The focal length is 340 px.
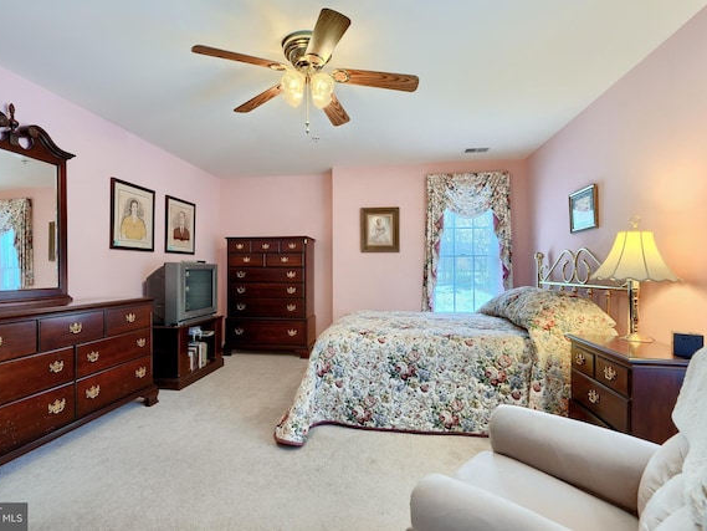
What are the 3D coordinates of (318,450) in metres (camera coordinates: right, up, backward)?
(-0.23, -1.20, -2.17)

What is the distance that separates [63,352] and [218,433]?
1.14m

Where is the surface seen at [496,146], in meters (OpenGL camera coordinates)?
(1.59, 1.34, -3.85)

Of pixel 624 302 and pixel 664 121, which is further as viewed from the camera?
pixel 624 302

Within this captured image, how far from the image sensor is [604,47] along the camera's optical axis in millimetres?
2116

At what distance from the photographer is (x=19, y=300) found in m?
2.22

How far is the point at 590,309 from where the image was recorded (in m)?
2.44

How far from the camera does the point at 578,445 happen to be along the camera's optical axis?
1179mm

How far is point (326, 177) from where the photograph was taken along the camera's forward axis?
488cm

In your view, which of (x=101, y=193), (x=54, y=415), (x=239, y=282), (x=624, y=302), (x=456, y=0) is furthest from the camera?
(x=239, y=282)

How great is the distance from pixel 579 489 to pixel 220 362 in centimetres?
365

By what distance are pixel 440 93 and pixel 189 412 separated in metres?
3.23

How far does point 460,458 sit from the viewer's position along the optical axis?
213 centimetres

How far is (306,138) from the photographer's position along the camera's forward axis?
11.5 ft

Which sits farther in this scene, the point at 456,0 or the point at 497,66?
the point at 497,66

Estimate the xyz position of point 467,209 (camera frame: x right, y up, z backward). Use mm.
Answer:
(1451, 715, -4365)

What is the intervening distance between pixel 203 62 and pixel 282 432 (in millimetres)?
2480

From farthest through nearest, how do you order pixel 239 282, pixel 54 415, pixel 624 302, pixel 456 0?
pixel 239 282, pixel 624 302, pixel 54 415, pixel 456 0

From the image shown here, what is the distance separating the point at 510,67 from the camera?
2.32m

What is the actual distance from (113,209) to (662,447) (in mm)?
3943

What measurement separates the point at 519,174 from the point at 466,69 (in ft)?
8.06

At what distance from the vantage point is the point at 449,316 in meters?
3.40

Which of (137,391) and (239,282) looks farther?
(239,282)
